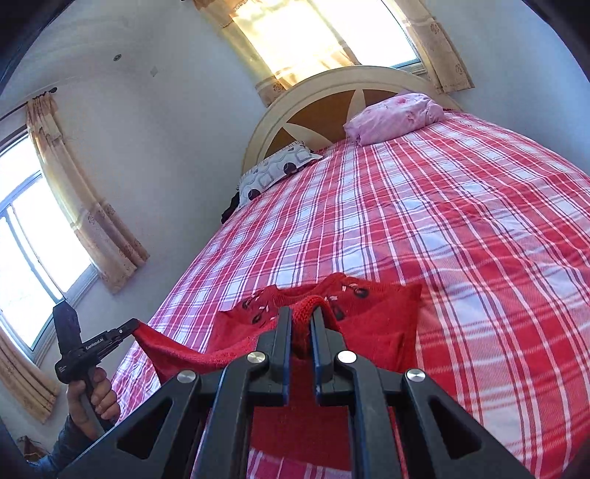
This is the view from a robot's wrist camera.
depth from camera for the point at x=238, y=331
Options: 84 cm | 43 cm
43 cm
What distance is the point at x=277, y=167 from the camera at?
Options: 131 cm | 276 cm | 190 cm | 90 cm
131 cm
Give the 3D distance separating the point at x=276, y=130 and the point at x=306, y=109.
Options: 30 cm | 54 cm | 17 cm
30 cm
Seen from the camera, which is farther off, the point at x=354, y=322 or the point at x=147, y=169?
Options: the point at x=354, y=322 | the point at x=147, y=169
the point at x=147, y=169
